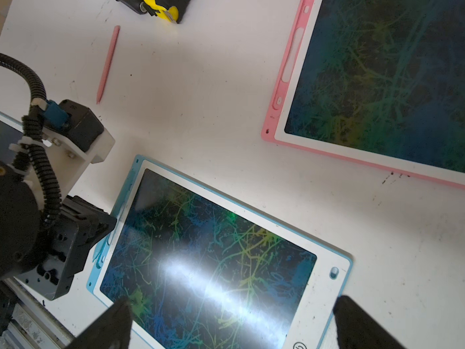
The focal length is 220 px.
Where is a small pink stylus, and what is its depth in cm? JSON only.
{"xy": [115, 32], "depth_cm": 34.7}
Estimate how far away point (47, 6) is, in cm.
42.1
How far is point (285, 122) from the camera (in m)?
0.24
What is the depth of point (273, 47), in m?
0.26
